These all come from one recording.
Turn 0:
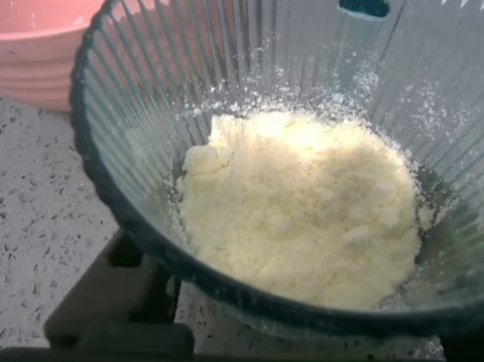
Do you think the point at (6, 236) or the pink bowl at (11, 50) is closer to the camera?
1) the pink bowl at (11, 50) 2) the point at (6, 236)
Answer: 1
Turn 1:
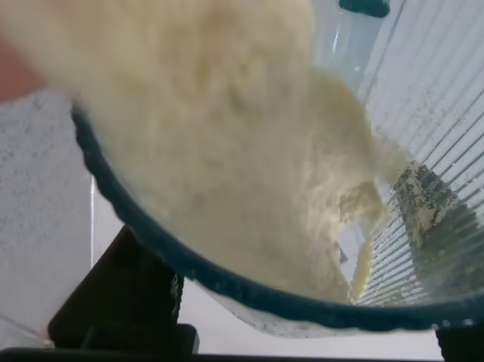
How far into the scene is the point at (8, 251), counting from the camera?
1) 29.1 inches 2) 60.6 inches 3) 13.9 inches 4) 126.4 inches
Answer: 3
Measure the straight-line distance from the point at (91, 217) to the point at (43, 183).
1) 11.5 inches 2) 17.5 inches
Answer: 1
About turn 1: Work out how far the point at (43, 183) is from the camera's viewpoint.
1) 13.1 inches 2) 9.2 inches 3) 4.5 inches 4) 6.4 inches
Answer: 1
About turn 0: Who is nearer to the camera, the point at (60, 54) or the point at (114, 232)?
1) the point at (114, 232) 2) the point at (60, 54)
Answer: 2
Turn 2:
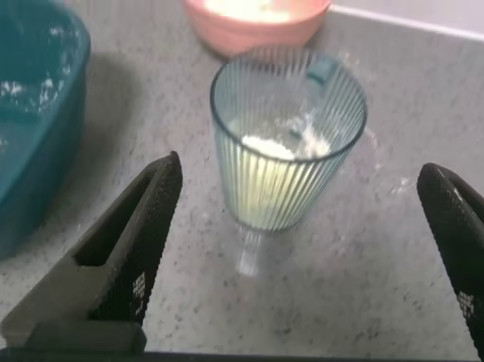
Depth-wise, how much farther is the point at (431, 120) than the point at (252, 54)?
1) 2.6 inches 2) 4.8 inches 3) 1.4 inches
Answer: 2
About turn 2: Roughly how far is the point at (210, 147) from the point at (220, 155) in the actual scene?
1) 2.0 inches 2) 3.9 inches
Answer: 2
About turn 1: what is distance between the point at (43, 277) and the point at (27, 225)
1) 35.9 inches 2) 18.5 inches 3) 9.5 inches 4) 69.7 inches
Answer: 3
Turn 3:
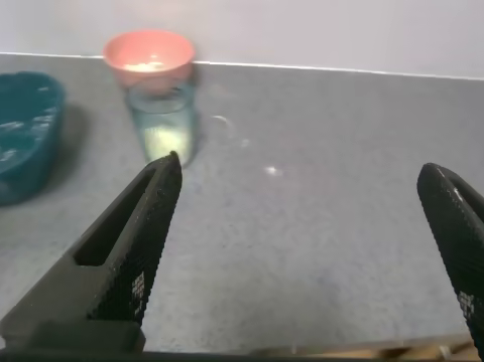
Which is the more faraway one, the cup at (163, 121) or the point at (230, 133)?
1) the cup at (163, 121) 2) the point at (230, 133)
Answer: 2
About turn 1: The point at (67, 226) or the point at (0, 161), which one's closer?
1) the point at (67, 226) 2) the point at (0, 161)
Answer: 2
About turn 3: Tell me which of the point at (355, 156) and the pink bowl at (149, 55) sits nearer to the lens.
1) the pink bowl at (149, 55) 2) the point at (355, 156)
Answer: 2
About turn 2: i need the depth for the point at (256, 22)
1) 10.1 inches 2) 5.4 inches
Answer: 1
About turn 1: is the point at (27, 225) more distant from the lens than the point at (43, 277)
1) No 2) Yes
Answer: 1
